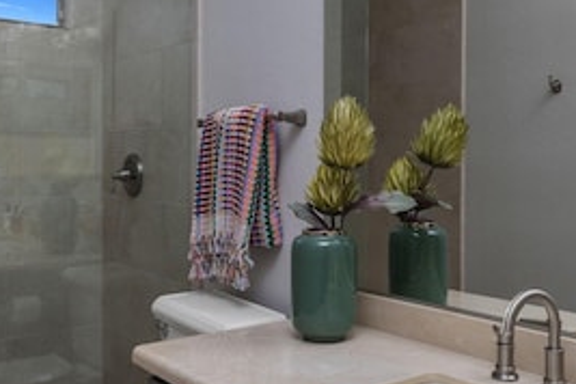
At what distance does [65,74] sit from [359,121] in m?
1.25

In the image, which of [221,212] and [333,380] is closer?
[333,380]

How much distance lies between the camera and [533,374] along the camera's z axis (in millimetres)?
1217

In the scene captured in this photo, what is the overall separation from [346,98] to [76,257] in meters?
1.27

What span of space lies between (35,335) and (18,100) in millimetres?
801

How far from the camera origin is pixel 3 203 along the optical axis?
7.32ft

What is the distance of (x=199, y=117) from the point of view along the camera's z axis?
2.24 m

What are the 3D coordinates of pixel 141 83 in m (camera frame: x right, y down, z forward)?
(-0.51, -0.38, 2.34)

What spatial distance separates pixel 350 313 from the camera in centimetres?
142

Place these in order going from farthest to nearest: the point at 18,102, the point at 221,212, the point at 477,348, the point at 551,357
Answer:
1. the point at 18,102
2. the point at 221,212
3. the point at 477,348
4. the point at 551,357

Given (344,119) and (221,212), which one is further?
(221,212)

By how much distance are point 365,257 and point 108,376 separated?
48.8 inches

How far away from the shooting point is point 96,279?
2426 mm

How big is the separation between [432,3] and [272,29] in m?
0.58

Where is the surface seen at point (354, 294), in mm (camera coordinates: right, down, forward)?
(145, 222, 1427)

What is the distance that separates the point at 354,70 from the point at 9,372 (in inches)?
61.2

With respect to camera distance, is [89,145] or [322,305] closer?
[322,305]

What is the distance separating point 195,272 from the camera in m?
1.95

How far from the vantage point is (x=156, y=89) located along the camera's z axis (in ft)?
7.61

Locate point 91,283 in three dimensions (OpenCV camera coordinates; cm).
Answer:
(-71, 34, 242)

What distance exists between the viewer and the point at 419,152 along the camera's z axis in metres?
1.46

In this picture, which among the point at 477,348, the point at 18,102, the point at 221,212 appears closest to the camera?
the point at 477,348

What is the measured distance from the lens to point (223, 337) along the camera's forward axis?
1463 mm
